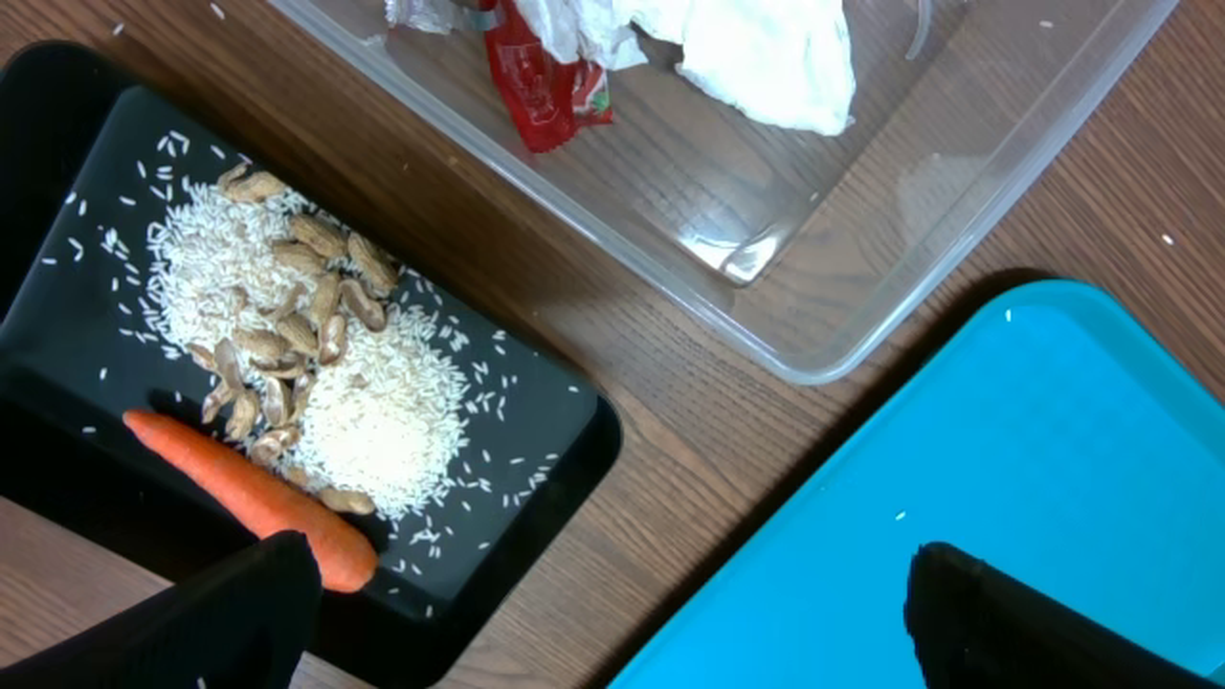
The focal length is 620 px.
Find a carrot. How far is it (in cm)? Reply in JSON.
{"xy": [261, 500], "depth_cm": 29.2}
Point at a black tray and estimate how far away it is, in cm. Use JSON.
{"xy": [87, 123], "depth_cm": 25.6}
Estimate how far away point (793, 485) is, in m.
0.325
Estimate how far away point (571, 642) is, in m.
0.347
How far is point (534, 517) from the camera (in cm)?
31.5
